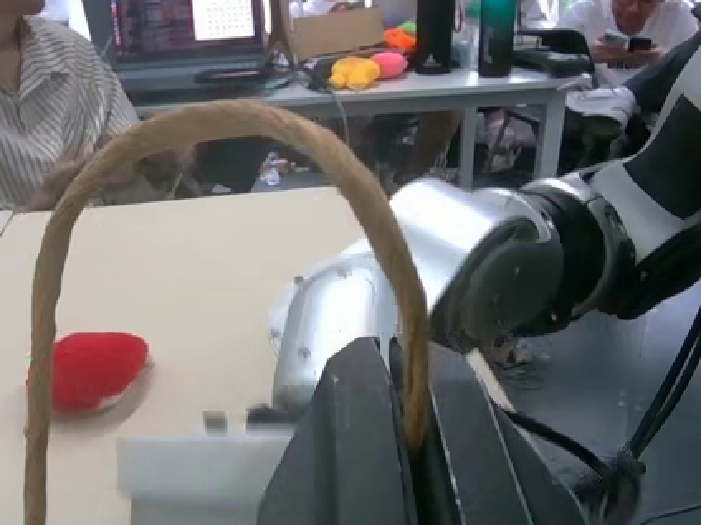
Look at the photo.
As far as I can tell, the point at <40, 131> is 96.5 centimeters from the camera.
Of the point at <200, 116> and the point at <63, 217>, the lower depth value goes to the point at <200, 116>.
As the crow flies, the point at <333, 413> to the point at <40, 131> is 103.0 centimeters.
The point at <200, 116> and the point at <123, 425> are 34.7 centimeters apart.
Measured in 3D, the distance from the point at <642, 301> to the point at <63, 217> is 30.7 centimeters.
Measured from the camera, the closer of the point at <409, 420> and the point at <642, 301> is the point at <409, 420>.
The depth at the point at <123, 425> is 38.5 centimeters.
As far as I can tell, the point at <333, 413> is 7.0 centimeters from the camera.
